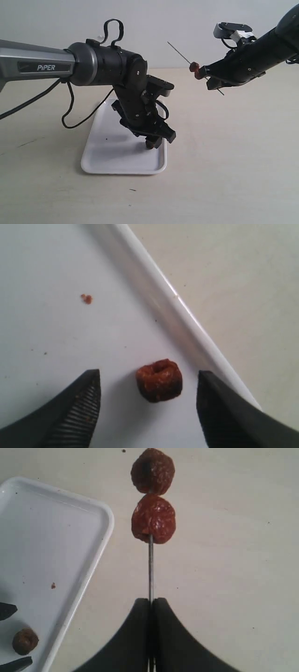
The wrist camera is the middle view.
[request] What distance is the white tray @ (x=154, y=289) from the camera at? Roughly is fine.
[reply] 14 cm, roughly.
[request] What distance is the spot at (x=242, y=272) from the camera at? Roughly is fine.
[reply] 14 cm, roughly.
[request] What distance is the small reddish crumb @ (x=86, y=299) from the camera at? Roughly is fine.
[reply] 14 cm, roughly.
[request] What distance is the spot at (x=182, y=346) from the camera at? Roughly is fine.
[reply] 14 cm, roughly.
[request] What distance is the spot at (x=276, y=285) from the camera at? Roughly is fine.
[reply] 14 cm, roughly.
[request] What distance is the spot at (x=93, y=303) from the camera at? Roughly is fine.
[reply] 14 cm, roughly.
